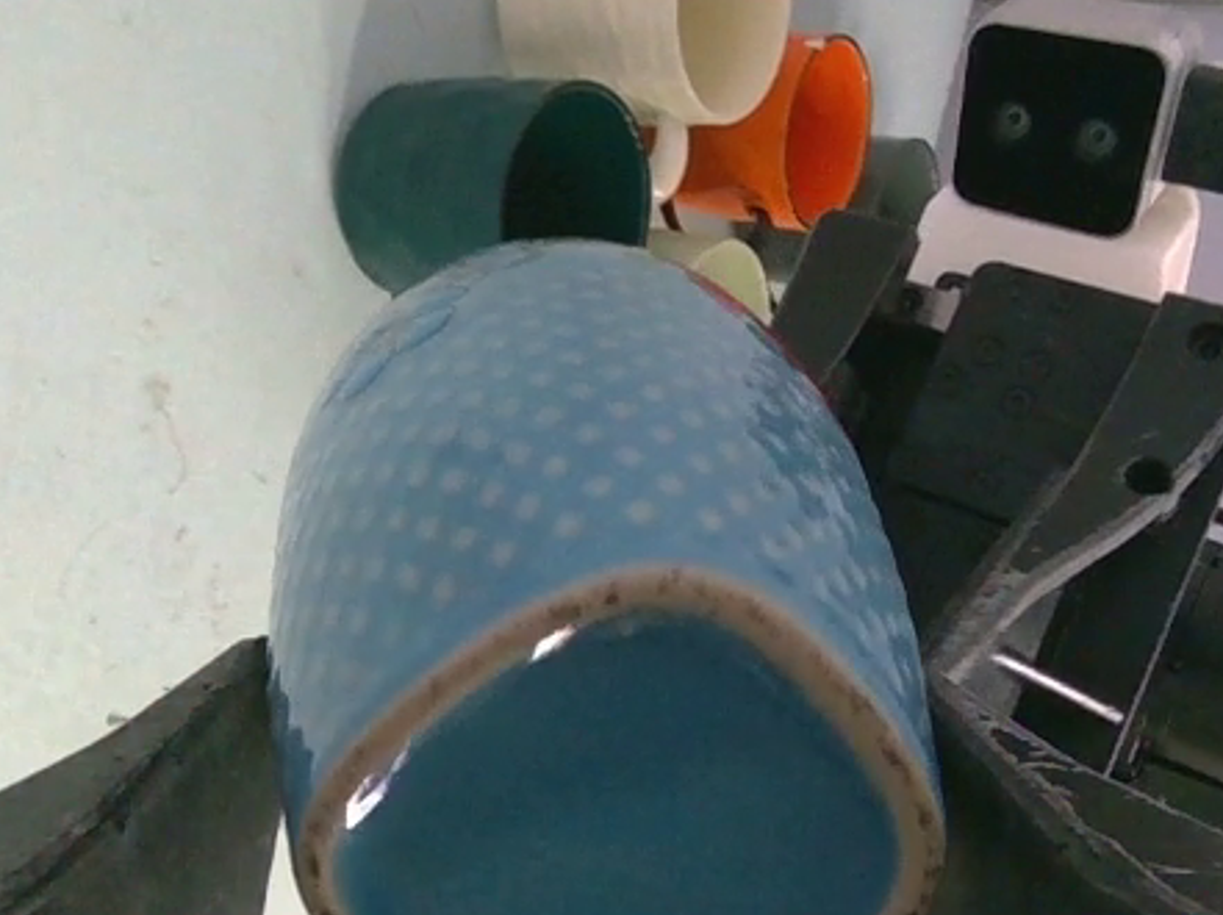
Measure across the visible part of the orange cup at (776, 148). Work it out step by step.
Physical size ≈ 7.9 cm
Edge pixels: (763, 212), (802, 36)
Apparent size = √((802 - 763)² + (212 - 36)²) = 180 px
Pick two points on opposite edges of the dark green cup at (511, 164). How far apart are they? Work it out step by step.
Physical size ≈ 11.2 cm
Edge pixels: (337, 201), (638, 138)
Apparent size = √((638 - 337)² + (201 - 138)²) = 308 px
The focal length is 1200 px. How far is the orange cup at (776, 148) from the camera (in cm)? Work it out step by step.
Depth = focal length × physical size / apparent size = 1200 × 7.9 / 180 = 52.7 cm
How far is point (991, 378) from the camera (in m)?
0.24
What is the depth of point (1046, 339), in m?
0.23
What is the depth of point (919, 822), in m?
0.10
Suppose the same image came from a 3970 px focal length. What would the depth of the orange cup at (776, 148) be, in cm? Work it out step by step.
Depth = focal length × physical size / apparent size = 3970 × 7.9 / 180 = 174.2 cm
